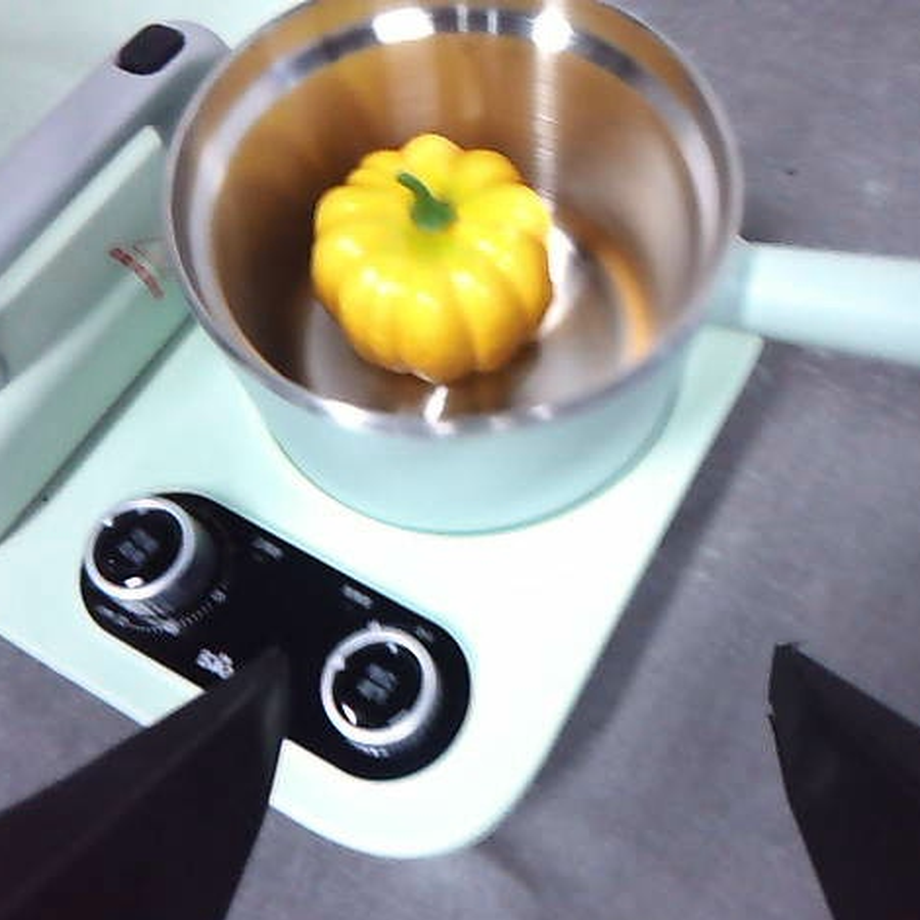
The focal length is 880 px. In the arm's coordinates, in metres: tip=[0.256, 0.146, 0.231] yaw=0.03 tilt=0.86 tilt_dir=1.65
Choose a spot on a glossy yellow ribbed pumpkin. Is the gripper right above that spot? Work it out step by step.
Glossy yellow ribbed pumpkin: pixel (429, 269)
Spot straight below the gripper: (555, 833)
Error right in the picture ~ -0.036 m
Error up in the picture ~ 0.151 m
Picture right, in the arm's axes = (cos(yaw), sin(yaw)) = (cos(0.03), sin(0.03)) = (1.000, 0.030)
Picture up, in the arm's axes = (-sin(yaw), cos(yaw)) = (-0.030, 1.000)
Move = error right * picture right + error up * picture up = -0.036 * (1.000, 0.030) + 0.151 * (-0.030, 1.000) = (-0.041, 0.150) m
Goal = tip + move = (0.256, 0.146) + (-0.041, 0.150) = (0.215, 0.296) m
Length of the move = sqrt((-0.041)**2 + 0.150**2) = 0.156 m
Lined up (within 0.02 m)? 0.156 >= 0.02, so no
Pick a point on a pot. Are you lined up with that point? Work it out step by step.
Pot: pixel (570, 87)
Spot straight below the gripper: (555, 833)
Error right in the picture ~ 0.007 m
Error up in the picture ~ 0.206 m
Picture right, in the arm's axes = (cos(yaw), sin(yaw)) = (cos(0.03), sin(0.03)) = (1.000, 0.030)
Picture up, in the arm's axes = (-sin(yaw), cos(yaw)) = (-0.030, 1.000)
Move = error right * picture right + error up * picture up = 0.007 * (1.000, 0.030) + 0.206 * (-0.030, 1.000) = (0.001, 0.206) m
Goal = tip + move = (0.256, 0.146) + (0.001, 0.206) = (0.257, 0.352) m
Length of the move = sqrt(0.001**2 + 0.206**2) = 0.206 m
Lined up (within 0.02 m)? 0.206 >= 0.02, so no
